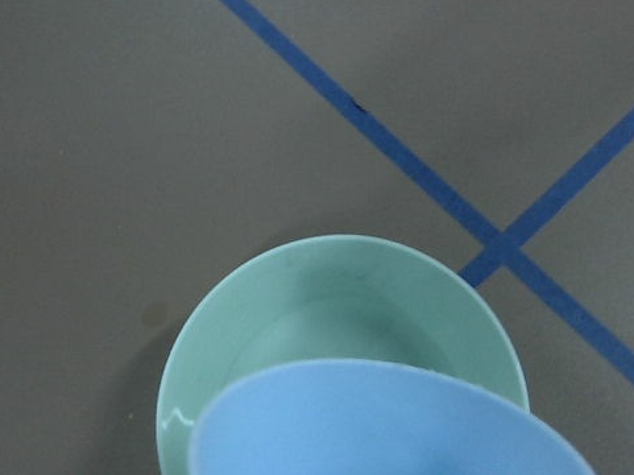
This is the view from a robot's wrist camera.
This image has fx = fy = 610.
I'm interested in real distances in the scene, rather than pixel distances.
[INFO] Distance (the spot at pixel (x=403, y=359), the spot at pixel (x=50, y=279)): 15.8 cm
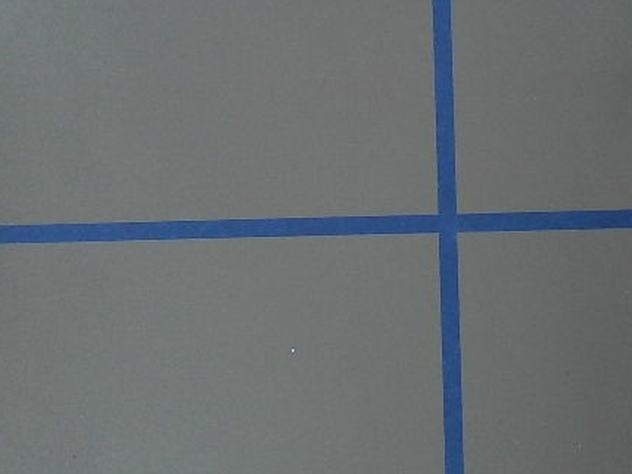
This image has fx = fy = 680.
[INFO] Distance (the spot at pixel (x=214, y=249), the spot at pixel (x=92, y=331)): 8.1 cm
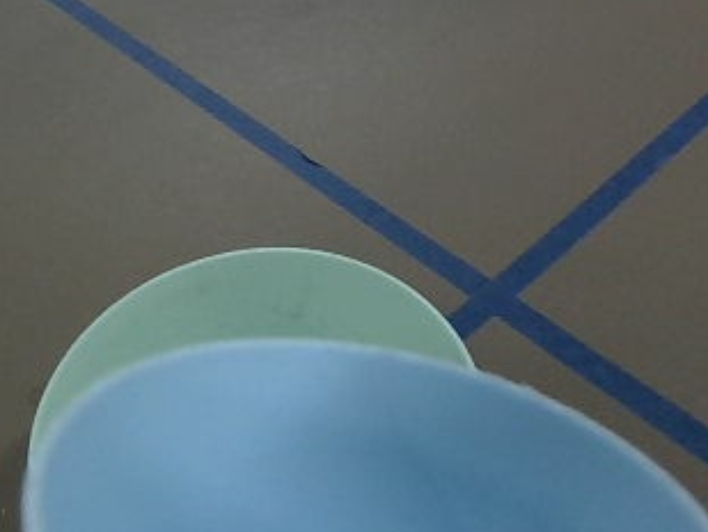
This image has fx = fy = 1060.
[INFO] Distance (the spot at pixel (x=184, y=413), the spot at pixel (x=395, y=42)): 30.9 cm
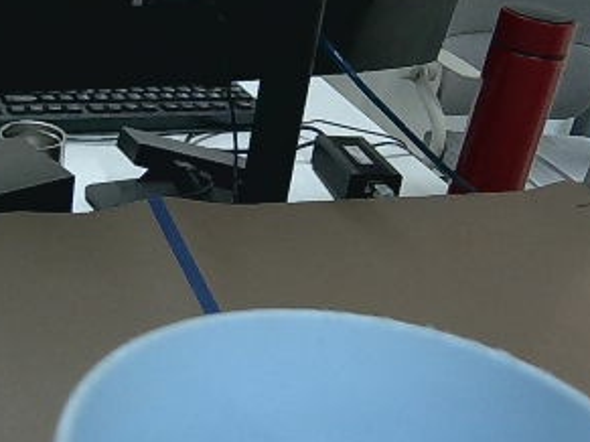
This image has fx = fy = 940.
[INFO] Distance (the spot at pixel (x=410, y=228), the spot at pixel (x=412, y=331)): 48.4 cm
